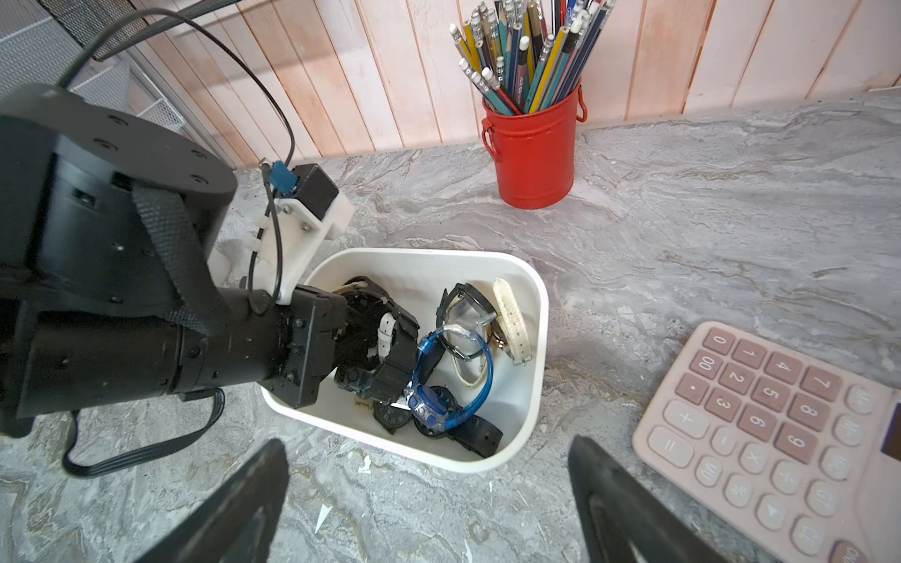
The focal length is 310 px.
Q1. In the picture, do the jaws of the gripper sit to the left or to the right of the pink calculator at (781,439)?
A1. left

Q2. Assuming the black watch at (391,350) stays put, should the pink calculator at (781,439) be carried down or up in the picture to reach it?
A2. up

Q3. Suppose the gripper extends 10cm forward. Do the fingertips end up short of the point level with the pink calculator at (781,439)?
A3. No.

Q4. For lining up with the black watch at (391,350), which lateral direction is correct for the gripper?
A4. left

